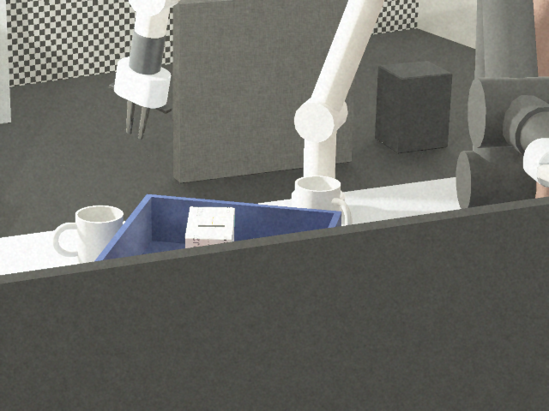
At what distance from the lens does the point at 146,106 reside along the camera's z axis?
2.41 meters

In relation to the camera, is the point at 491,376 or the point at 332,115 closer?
the point at 491,376

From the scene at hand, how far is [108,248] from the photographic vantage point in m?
2.06

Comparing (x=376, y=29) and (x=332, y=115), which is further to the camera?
(x=376, y=29)

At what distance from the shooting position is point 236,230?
224.3 centimetres

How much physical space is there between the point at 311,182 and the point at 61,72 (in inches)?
140.62

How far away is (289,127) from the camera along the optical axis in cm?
474.6

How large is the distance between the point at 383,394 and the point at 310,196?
685 mm

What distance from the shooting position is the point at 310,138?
2.33m

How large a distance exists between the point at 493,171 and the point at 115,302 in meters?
0.79

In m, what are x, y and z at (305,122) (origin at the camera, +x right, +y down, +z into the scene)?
(0.049, -0.131, 2.321)

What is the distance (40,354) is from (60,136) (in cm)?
373.2

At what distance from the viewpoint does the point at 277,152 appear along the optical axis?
4760 mm

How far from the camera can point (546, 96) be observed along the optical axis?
1.77 m

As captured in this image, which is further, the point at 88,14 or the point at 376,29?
the point at 376,29

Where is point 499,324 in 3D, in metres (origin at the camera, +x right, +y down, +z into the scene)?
(0.244, 0.130, 1.606)

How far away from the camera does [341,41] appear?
2.27 metres
